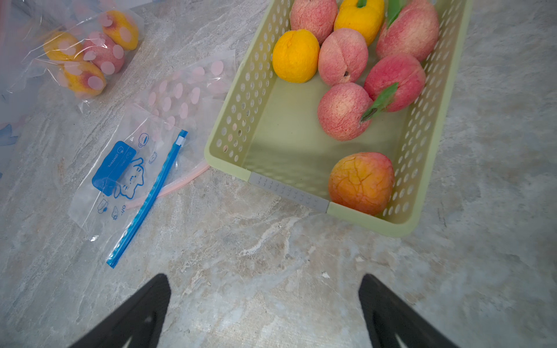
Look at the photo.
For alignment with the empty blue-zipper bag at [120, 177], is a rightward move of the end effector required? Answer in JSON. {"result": false}
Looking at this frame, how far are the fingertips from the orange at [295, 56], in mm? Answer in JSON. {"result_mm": 262}
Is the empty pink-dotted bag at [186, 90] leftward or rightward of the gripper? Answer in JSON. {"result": "left"}
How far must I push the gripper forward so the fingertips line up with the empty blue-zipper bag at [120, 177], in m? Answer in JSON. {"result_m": 0.254}
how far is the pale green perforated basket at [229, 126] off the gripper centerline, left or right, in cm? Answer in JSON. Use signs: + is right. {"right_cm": -4.9}
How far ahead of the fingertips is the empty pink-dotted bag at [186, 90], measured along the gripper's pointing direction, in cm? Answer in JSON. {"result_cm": 31.0}
